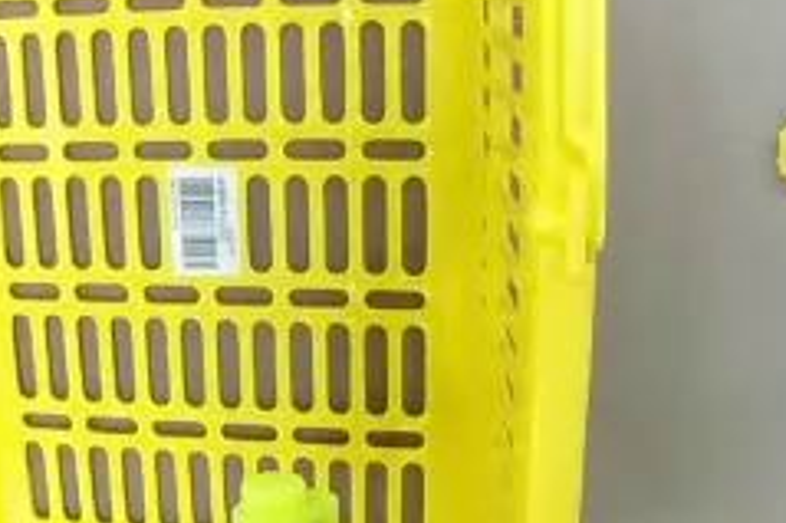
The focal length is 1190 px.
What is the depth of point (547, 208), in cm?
21.6
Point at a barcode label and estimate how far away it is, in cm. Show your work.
Location: (202, 195)
Edges: (205, 172), (205, 274)
Span in the image = 274 - 172 = 102 px
Actual span: about 3.7 cm
Distance from the camera = focal length * actual span / span in the image = 1190 * 3.7 / 102 = 43.2 cm
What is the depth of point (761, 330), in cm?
39.8
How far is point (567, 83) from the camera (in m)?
0.205
